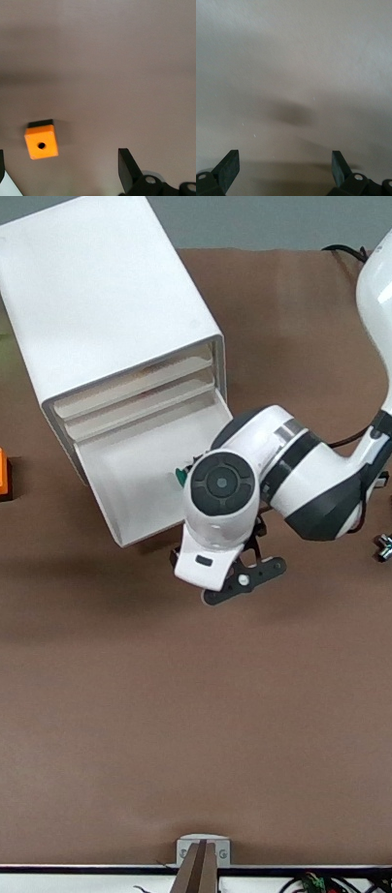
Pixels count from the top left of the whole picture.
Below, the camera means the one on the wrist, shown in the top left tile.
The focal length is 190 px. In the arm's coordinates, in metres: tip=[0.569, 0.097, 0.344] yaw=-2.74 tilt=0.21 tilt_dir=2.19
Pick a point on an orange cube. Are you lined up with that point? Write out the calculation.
Orange cube: pixel (41, 142)
Spot straight below the gripper: (61, 60)
Gap right in the image ≈ -0.058 m
Gap up in the image ≈ -0.207 m
Image right, in the arm's axes = (cos(yaw), sin(yaw)) = (cos(-2.74), sin(-2.74)) = (-0.920, -0.391)
Image up, in the arm's axes = (-sin(yaw), cos(yaw)) = (0.391, -0.920)
Move = gap right · image right + gap up · image up = -0.058 · (-0.920, -0.391) + (-0.207) · (0.391, -0.920) = (-0.028, 0.213) m
New position = tip + move = (0.569, 0.097) + (-0.028, 0.213) = (0.541, 0.310) m
Distance to move = √((-0.028)² + 0.213²) = 0.215 m
Lined up (within 0.02 m)? 0.215 ≥ 0.02, so no
